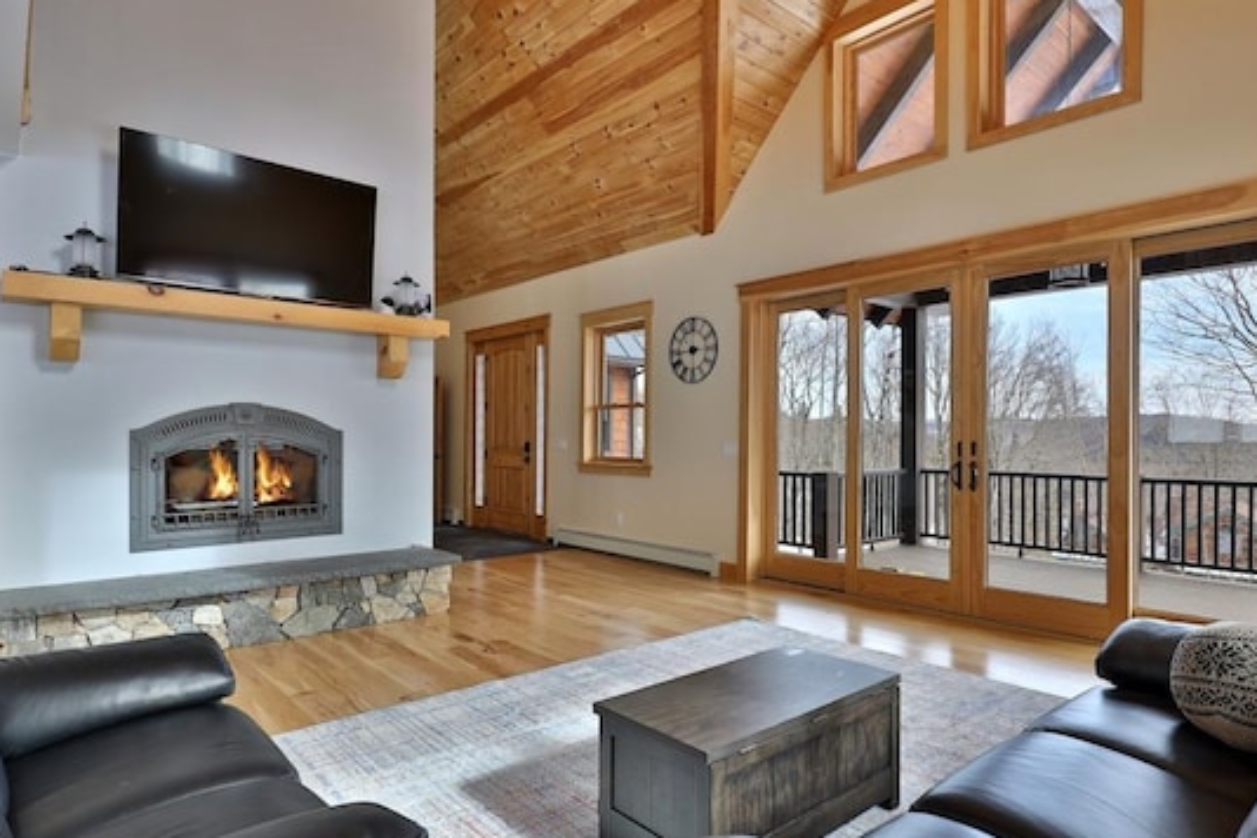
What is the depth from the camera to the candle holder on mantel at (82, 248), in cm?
360.7
